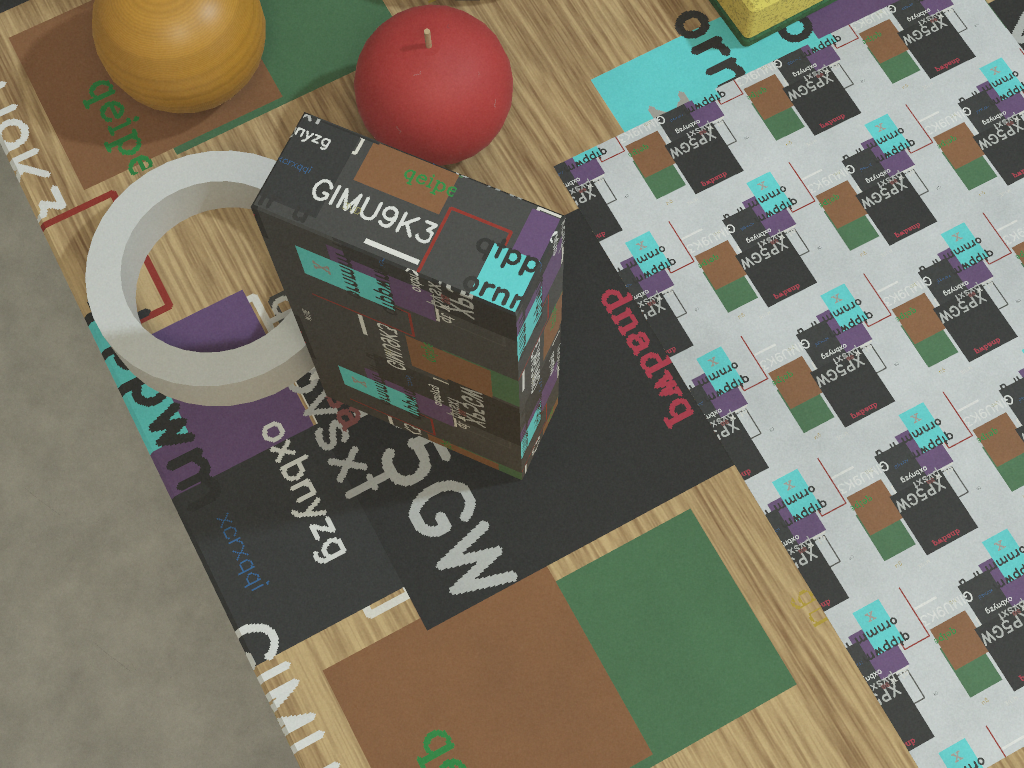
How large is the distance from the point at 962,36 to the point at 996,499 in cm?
21.3

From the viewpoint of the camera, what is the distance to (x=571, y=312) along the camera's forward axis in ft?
2.020

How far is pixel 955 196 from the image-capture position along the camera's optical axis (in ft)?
2.070

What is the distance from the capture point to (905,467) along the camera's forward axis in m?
0.590

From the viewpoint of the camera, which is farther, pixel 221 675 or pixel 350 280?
pixel 221 675

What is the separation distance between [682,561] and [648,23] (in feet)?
0.805

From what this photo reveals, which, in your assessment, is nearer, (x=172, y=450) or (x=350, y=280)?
(x=350, y=280)

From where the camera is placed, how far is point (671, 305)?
2.020ft

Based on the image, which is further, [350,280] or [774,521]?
[774,521]

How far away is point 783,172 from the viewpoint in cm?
63.6

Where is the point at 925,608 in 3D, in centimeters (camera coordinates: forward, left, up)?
(57.1, -15.9, -8.6)

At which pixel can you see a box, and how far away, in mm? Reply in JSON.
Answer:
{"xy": [419, 291], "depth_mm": 447}

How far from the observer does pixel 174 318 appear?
61.8 cm

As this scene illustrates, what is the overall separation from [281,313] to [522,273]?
208 mm

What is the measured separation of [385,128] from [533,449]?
143 millimetres

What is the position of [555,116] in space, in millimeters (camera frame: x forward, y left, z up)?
(647, -19, 117)

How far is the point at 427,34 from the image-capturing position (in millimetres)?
580

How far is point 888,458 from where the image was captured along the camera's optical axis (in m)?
0.592
